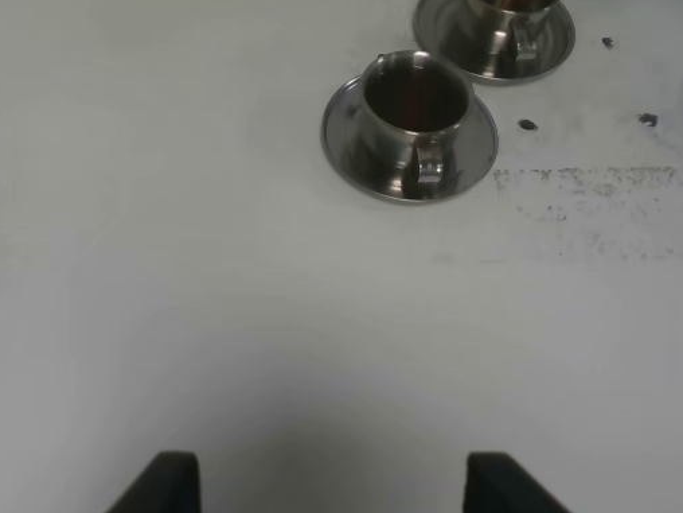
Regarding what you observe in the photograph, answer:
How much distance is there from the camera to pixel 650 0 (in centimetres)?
54.7

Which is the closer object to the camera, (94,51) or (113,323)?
(113,323)

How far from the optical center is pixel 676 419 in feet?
1.258

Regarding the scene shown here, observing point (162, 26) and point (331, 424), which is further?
point (162, 26)

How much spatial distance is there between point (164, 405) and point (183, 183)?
0.127 metres

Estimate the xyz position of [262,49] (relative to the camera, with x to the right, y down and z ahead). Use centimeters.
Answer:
(-4.8, -12.5, 49.7)

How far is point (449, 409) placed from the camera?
14.82 inches

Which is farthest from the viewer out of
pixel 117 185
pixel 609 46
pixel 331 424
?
pixel 609 46

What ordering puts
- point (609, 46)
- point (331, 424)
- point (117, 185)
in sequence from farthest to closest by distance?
point (609, 46) > point (117, 185) > point (331, 424)

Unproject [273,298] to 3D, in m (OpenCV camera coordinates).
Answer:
(-0.034, 0.021, 0.403)

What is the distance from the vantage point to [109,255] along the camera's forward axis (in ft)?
1.343

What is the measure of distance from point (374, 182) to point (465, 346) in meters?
0.102

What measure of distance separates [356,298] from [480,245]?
7.4cm

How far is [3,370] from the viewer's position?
37.1 cm

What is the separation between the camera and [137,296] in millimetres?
397

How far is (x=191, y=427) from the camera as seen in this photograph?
0.364 metres

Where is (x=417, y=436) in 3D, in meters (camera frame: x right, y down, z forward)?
(0.034, 0.082, 0.368)

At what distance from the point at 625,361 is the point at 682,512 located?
7.3cm

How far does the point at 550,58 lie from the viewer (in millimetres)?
500

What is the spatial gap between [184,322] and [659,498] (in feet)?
0.752

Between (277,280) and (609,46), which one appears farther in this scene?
(609,46)

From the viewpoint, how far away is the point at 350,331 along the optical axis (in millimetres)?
396

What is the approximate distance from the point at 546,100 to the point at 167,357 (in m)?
0.270
